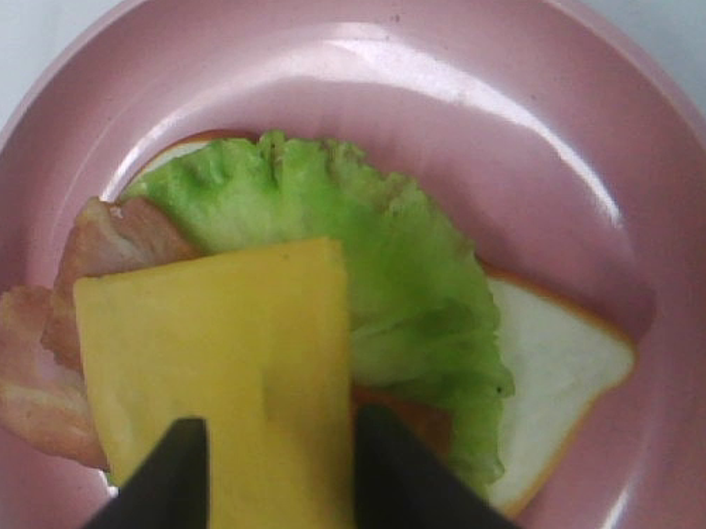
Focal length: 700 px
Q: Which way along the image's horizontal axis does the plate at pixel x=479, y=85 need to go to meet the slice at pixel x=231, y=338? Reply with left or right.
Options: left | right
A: left
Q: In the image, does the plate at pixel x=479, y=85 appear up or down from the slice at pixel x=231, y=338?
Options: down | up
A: up
